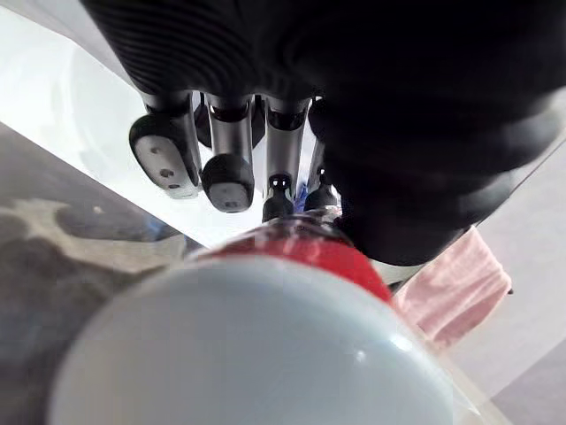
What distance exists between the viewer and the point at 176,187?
0.117 meters

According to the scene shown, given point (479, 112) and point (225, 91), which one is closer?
point (479, 112)

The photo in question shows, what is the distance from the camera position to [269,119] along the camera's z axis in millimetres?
110

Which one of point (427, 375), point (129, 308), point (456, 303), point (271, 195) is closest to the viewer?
point (427, 375)

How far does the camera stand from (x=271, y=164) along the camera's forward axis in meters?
0.134

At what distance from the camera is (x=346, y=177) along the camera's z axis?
68 mm

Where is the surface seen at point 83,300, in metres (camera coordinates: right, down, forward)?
(-0.113, 0.044, 0.147)

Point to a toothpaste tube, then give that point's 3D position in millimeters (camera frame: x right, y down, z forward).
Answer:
(265,355), at (-5, 28, 55)

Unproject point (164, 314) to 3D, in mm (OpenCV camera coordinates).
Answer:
(-29, 22, 62)

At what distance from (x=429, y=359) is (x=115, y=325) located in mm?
70

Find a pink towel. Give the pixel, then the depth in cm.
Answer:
(455, 288), 65.2 cm

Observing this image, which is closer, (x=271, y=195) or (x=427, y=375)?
(x=427, y=375)

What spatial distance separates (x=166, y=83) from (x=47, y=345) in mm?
131

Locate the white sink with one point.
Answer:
[53,97]

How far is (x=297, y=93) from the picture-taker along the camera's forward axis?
0.074 m

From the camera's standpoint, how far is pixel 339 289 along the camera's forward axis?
0.061 m

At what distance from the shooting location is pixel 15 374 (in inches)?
4.13

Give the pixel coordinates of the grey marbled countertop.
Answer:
(43, 256)

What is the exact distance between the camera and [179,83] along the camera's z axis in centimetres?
7.0

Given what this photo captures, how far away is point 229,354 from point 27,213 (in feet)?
0.523

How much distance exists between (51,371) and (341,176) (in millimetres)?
145
